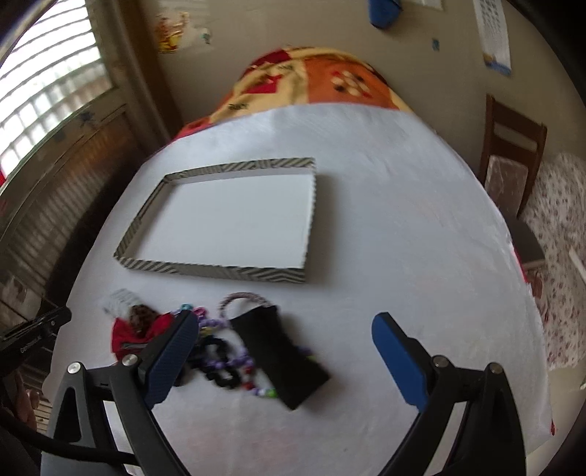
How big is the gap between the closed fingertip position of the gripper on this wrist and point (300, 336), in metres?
0.118

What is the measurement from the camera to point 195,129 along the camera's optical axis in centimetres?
50.1

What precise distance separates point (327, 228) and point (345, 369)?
190 mm

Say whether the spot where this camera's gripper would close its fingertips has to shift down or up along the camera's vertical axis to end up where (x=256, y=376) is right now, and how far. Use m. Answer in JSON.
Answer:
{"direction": "down", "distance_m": 0.097}

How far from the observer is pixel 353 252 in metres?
0.282

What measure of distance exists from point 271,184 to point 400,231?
0.760 feet

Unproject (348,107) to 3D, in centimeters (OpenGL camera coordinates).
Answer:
(15.0, 32.8, -42.4)

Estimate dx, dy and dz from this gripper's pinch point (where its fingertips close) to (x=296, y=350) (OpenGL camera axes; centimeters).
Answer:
(1.1, -5.6, -6.3)

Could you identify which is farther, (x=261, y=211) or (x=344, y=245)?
(x=261, y=211)

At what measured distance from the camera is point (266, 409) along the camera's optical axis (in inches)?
7.39

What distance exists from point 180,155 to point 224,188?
0.210 metres

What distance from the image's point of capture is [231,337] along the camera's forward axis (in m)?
0.240

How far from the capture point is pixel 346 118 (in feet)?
1.379

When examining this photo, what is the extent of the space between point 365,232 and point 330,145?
0.224 m

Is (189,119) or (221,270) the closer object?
(221,270)

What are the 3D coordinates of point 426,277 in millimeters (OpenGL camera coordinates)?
(182, -35, -242)

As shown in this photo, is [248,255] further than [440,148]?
No

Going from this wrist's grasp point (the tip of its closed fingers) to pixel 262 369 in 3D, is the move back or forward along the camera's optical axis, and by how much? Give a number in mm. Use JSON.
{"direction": "forward", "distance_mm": 59}

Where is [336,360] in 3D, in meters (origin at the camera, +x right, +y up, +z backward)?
(0.055, -0.114, -0.209)

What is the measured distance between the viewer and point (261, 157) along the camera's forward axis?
43.2 centimetres

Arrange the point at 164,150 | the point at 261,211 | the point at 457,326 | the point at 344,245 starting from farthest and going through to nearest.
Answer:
the point at 164,150 > the point at 261,211 > the point at 344,245 > the point at 457,326

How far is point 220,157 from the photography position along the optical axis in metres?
0.454

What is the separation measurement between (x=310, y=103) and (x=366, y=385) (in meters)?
0.545

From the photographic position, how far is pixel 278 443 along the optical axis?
0.163 m

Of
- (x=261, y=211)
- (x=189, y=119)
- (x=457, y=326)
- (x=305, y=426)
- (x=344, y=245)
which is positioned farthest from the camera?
(x=189, y=119)

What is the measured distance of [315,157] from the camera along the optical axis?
0.415 m
